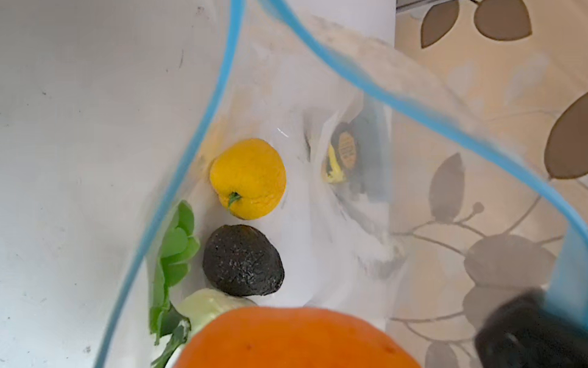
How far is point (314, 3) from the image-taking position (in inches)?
20.11

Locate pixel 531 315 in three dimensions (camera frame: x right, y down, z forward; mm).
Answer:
(50, 26, 85)

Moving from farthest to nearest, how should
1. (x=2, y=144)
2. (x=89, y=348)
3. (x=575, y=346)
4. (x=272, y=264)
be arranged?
1. (x=272, y=264)
2. (x=89, y=348)
3. (x=2, y=144)
4. (x=575, y=346)

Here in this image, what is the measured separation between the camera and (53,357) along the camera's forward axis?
24.4cm

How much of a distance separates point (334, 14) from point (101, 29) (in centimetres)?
34.3

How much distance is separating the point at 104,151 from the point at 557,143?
2.021 feet

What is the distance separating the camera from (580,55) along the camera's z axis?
612 millimetres

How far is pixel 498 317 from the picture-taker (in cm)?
9.1

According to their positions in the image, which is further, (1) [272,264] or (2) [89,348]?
(1) [272,264]

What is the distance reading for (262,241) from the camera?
344 millimetres

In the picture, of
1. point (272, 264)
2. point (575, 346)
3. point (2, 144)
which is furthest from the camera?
point (272, 264)

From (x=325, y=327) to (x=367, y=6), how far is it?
2.083ft

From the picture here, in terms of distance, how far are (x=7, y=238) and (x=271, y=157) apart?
0.20 meters

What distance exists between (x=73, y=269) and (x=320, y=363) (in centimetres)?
24.2

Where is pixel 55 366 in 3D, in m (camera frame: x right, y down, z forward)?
(-0.150, 0.107, 0.245)

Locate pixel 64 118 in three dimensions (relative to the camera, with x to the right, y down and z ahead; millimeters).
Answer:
(-147, -38, 260)

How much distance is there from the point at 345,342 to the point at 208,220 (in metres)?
0.30

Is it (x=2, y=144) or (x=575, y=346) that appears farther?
(x=2, y=144)

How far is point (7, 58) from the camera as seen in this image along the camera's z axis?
0.24m

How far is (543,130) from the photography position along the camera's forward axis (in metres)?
0.62

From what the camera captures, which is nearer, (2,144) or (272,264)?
(2,144)

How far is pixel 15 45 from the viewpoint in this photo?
0.24 metres

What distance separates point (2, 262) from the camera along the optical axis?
0.23 m
